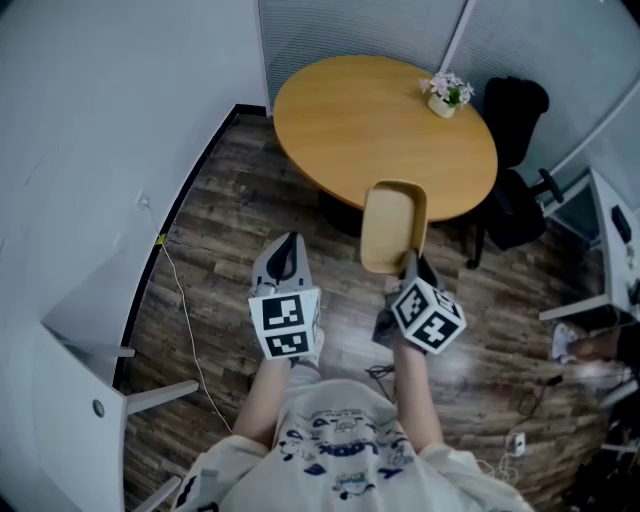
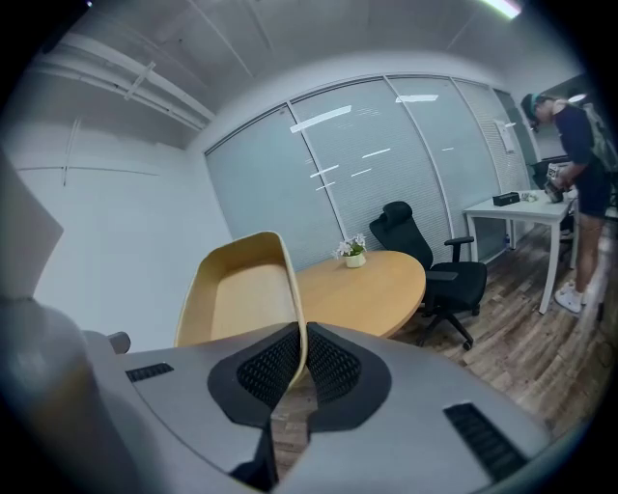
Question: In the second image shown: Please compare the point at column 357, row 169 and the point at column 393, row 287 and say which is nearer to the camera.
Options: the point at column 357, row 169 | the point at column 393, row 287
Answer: the point at column 393, row 287

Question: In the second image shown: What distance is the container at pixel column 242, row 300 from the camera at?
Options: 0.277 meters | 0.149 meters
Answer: 0.149 meters

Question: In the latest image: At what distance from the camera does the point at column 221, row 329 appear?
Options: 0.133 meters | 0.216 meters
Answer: 0.133 meters

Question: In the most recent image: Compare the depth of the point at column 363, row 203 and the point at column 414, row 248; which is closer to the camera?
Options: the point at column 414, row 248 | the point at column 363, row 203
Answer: the point at column 414, row 248

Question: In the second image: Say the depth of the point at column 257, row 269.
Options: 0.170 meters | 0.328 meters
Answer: 0.170 meters

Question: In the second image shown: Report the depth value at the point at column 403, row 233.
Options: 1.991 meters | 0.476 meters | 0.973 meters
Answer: 0.973 meters

